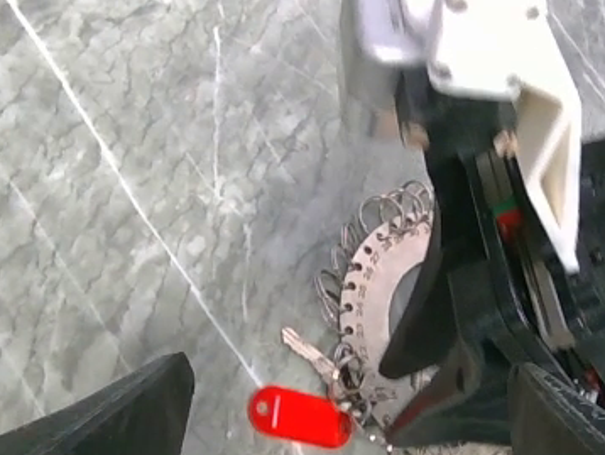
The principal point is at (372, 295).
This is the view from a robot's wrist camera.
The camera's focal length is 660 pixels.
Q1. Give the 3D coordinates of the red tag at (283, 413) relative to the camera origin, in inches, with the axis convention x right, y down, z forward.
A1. [-1.5, 2.0, 11.3]

